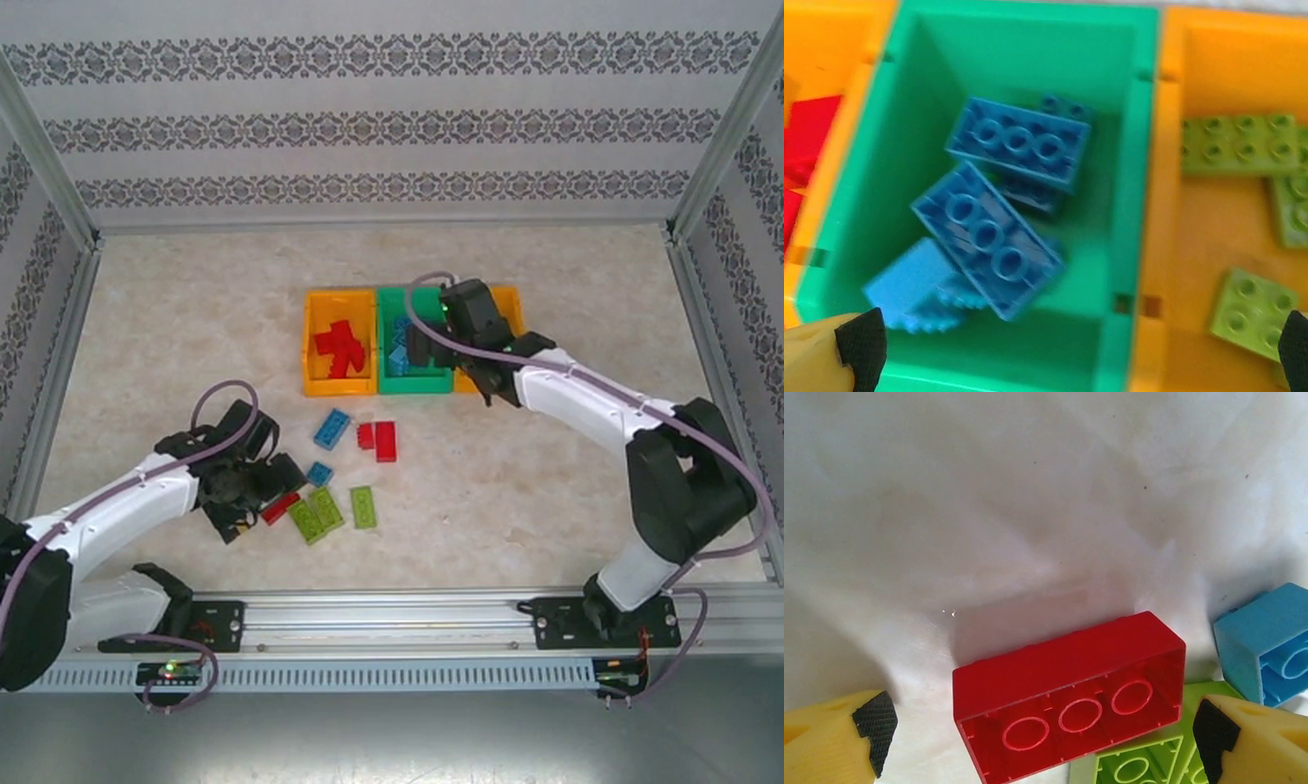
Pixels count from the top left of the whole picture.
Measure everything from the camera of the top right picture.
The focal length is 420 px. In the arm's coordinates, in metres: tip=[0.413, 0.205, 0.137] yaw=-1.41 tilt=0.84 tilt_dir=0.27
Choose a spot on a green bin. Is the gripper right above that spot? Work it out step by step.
Green bin: pixel (1130, 132)
Spot straight below the gripper: (1097, 337)
Gap right in the image ≈ 0.015 m
Gap up in the image ≈ 0.073 m
Image right, in the arm's axes = (cos(yaw), sin(yaw)) = (cos(-1.41), sin(-1.41)) = (0.160, -0.987)
Image up, in the arm's axes = (-sin(yaw), cos(yaw)) = (0.987, 0.160)
Move = gap right · image right + gap up · image up = 0.015 · (0.160, -0.987) + 0.073 · (0.987, 0.160) = (0.074, -0.003) m
Goal = tip + move = (0.413, 0.205) + (0.074, -0.003) = (0.487, 0.202) m
Length of the move = √(0.074² + (-0.003)²) = 0.074 m
Lined up (within 0.02 m)? 0.074 ≥ 0.02, so no
